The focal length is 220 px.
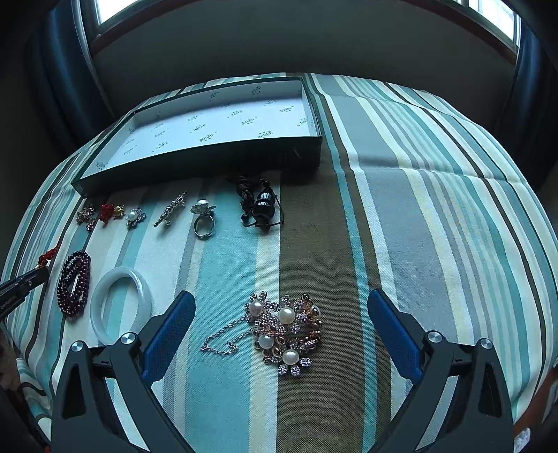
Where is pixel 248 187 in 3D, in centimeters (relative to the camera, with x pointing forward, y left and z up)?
(17.3, 2.6, 3.8)

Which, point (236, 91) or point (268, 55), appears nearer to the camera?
point (236, 91)

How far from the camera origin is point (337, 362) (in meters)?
0.106

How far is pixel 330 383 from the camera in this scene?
9.8 cm

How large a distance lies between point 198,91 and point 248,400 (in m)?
0.416

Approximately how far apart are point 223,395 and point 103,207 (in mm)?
220

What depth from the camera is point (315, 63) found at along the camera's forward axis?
546mm

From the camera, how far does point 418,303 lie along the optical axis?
0.118 metres

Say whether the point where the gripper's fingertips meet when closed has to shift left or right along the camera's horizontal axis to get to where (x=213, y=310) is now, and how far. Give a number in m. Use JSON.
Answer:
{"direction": "left", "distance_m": 0.045}

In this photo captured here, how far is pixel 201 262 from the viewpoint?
0.150 meters

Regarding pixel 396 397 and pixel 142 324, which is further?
pixel 142 324

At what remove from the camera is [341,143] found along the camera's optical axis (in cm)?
21.7

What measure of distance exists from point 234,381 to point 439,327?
0.453ft

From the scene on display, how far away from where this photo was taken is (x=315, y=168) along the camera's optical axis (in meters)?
0.195

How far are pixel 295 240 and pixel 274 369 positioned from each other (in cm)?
8.9

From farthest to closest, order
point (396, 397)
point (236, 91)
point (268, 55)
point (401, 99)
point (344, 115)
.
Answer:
point (268, 55) → point (401, 99) → point (236, 91) → point (344, 115) → point (396, 397)

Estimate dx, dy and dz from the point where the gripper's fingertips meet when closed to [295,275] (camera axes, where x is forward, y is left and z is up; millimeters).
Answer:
(10, -9, 9)

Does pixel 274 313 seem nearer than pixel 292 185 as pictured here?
Yes

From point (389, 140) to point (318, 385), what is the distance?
26.3 centimetres

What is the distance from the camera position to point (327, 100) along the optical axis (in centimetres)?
29.6

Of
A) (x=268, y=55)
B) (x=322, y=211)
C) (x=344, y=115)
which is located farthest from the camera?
(x=268, y=55)

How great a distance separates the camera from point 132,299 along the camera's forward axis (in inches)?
5.29

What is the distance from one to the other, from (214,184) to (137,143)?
219mm

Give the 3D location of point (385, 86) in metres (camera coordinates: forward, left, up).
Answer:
(0.403, -0.268, 0.375)

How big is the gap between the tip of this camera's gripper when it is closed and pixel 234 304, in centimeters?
3.2

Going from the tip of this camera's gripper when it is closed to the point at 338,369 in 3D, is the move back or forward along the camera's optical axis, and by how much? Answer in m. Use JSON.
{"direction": "back", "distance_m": 0.026}

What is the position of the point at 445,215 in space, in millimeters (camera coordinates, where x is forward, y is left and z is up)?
(154, -152, 16)
